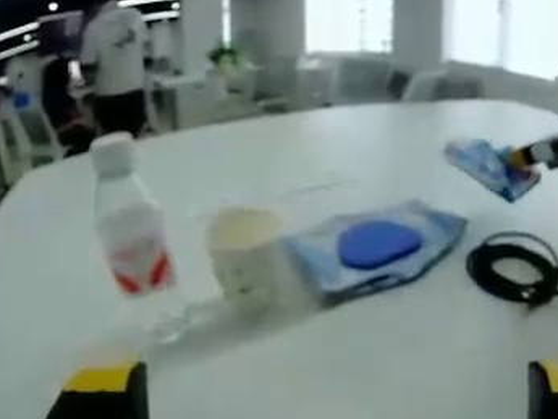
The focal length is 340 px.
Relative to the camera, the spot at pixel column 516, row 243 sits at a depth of 36 centimeters.
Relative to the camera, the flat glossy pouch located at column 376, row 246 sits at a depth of 37 centimeters.
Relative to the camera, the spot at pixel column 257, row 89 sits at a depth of 303 centimeters.
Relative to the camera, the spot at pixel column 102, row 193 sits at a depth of 22 centimeters.
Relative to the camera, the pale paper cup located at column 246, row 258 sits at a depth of 27 centimeters.
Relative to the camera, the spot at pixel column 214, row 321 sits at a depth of 30 centimeters.
